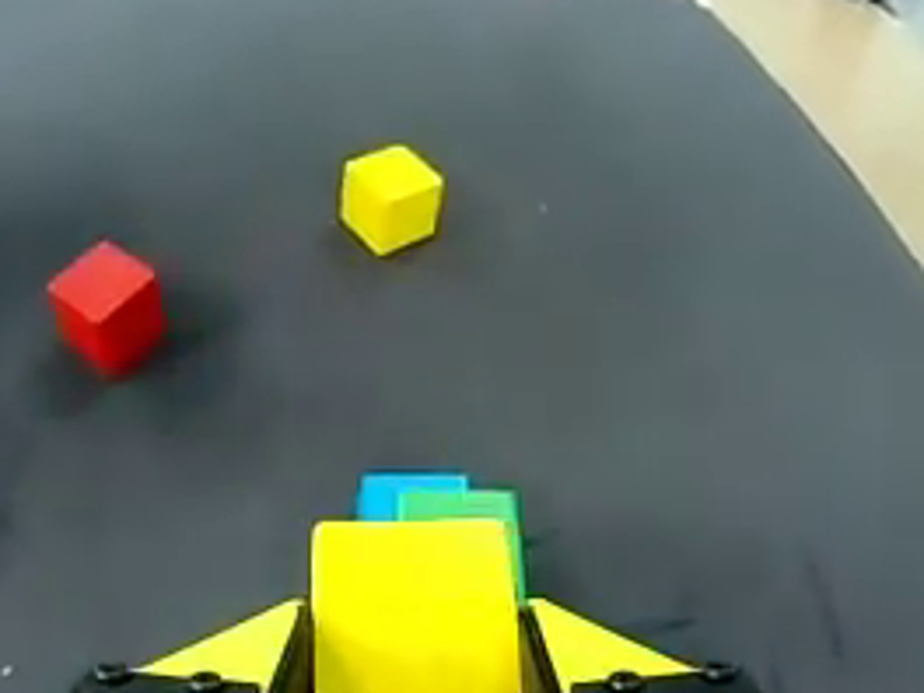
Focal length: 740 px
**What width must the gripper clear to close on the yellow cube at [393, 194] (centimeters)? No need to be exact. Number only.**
4

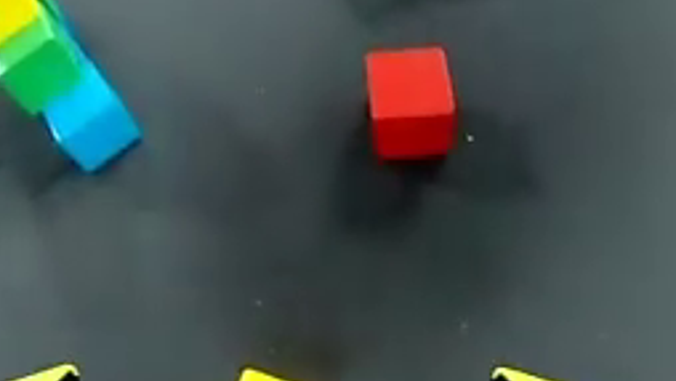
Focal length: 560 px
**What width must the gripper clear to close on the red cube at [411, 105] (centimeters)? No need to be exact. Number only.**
3

